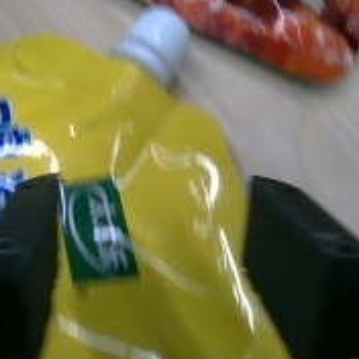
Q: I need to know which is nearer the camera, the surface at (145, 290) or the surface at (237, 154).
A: The surface at (145, 290)
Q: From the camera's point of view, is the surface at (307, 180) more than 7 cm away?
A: Yes
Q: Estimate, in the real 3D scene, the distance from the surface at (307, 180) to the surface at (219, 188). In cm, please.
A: 3.4 cm
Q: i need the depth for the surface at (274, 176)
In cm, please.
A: 15.1 cm
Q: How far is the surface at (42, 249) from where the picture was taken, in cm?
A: 7.3 cm
